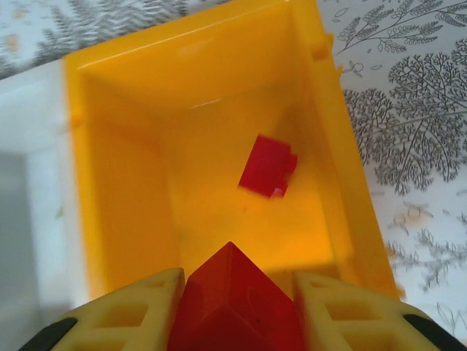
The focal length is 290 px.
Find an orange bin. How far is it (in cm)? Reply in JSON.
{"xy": [174, 99], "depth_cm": 17.8}
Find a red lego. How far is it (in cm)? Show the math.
Position in the image: (271, 162)
Endpoints: (260, 193), (280, 141)
Size in the image = sqrt((280 - 260)^2 + (193 - 141)^2) = 56 px
Actual size: about 3.0 cm
Distance = focal length * actual size / size in the image = 290 * 3.0 / 56 = 15.5 cm
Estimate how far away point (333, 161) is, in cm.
10.9
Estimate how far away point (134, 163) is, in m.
0.157
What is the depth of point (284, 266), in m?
0.179
